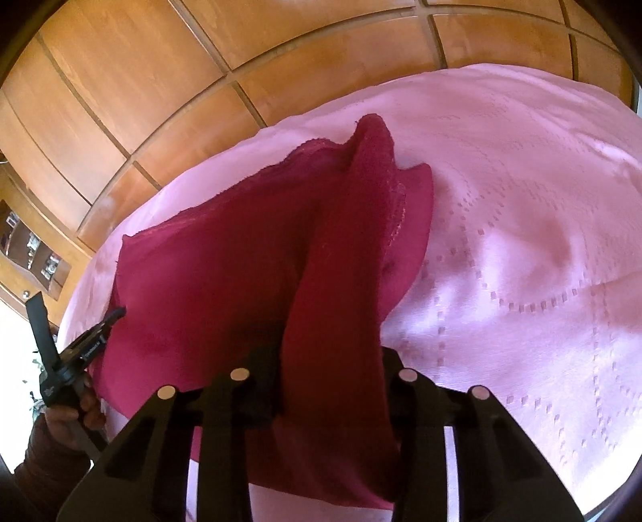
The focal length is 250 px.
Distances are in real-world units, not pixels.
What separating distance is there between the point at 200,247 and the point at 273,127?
0.881ft

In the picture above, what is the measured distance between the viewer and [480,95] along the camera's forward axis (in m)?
0.199

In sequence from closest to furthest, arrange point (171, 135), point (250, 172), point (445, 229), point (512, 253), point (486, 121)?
point (512, 253) < point (445, 229) < point (486, 121) < point (250, 172) < point (171, 135)

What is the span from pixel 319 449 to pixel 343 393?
22 mm

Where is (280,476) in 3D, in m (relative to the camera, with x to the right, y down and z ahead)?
(-0.016, 0.084, 0.073)

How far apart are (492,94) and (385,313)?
31.1 centimetres

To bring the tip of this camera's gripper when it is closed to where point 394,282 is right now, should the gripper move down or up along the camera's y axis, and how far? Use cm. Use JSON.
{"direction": "up", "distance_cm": 3.0}

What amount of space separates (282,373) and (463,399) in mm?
68

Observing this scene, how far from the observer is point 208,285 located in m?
0.181

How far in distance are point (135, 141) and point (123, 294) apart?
0.463 meters

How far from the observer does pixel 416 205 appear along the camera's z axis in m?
0.144

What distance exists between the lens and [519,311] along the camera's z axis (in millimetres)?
92

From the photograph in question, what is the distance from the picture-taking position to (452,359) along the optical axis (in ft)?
0.320

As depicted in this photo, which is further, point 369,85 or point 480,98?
point 369,85

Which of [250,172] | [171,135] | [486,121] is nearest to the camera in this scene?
[486,121]

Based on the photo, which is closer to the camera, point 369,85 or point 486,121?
point 486,121

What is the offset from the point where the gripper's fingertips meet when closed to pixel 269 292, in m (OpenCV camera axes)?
(-0.033, -0.022, 0.023)

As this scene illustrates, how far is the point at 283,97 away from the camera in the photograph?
0.384 metres

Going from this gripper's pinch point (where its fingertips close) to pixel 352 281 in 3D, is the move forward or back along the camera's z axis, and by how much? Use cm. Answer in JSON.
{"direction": "back", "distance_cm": 3.2}

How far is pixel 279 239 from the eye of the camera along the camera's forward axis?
6.60 inches

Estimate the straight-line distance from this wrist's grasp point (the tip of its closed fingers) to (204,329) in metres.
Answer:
0.092

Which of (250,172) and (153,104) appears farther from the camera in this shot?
(153,104)

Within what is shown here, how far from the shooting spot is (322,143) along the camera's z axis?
0.666 feet

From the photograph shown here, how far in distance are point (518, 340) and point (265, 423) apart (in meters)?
0.115

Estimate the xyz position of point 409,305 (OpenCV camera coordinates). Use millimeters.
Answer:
(46, 19, 121)

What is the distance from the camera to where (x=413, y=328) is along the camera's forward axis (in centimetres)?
11.5

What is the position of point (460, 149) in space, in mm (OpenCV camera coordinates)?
(120, -102, 166)
